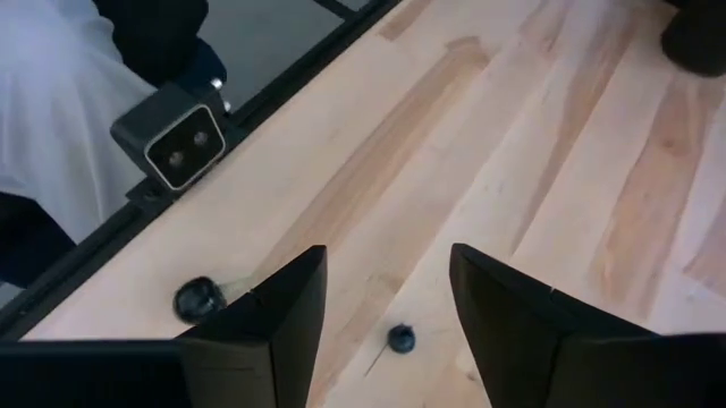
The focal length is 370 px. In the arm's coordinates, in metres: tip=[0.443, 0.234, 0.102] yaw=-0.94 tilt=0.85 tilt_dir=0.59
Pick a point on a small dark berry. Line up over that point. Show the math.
Small dark berry: at (399, 338)
Spot straight below the gripper: (370, 327)
Gap right in the image ≈ 0.015 m
Gap up in the image ≈ -0.006 m
Image right, in the arm's axes = (cos(yaw), sin(yaw)) = (cos(-0.94), sin(-0.94)) = (0.590, -0.808)
Image up, in the arm's axes = (-sin(yaw), cos(yaw)) = (0.808, 0.590)
Move = gap right × image right + gap up × image up = 0.015 × (0.590, -0.808) + (-0.006) × (0.808, 0.590) = (0.004, -0.016) m
Goal = tip + move = (0.443, 0.234) + (0.004, -0.016) = (0.447, 0.218) m
Length of the move = √(0.004² + (-0.016)²) = 0.016 m
Lined up already (within 0.02 m)? 0.016 < 0.02, so yes
